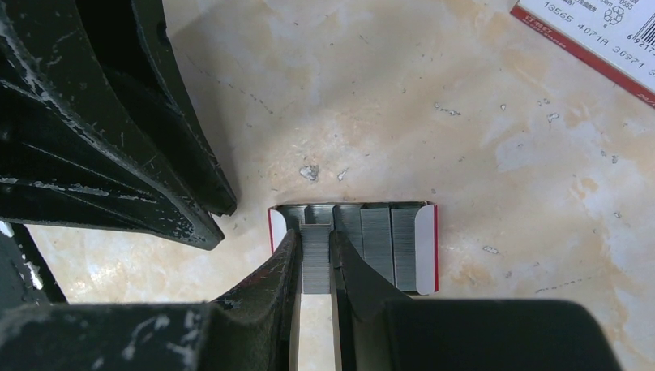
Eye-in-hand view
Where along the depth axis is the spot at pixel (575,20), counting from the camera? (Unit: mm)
121 mm
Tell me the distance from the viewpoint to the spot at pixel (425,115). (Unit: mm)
146 mm
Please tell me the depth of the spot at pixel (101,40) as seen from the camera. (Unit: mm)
114 mm
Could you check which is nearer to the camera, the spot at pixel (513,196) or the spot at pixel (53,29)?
The spot at pixel (53,29)
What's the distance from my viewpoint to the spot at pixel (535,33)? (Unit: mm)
134 mm
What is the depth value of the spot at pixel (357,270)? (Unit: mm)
96 mm
